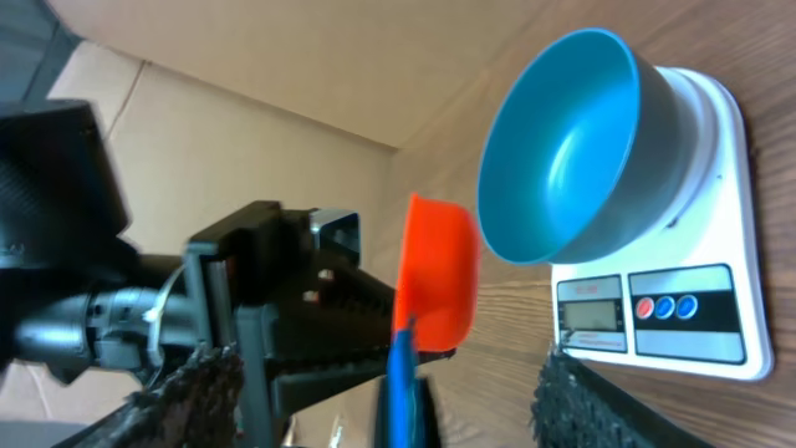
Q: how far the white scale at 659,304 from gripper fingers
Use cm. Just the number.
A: 24.2
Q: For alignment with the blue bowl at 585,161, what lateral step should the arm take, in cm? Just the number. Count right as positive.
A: +15.6
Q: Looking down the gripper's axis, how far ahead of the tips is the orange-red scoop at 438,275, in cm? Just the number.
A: 4.6
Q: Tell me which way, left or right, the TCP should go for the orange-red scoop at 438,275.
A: right
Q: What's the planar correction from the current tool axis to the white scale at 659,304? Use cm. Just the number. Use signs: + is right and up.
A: [+17.3, -8.7]
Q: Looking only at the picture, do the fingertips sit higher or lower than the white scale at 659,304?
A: lower
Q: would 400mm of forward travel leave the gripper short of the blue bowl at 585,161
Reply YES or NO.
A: NO
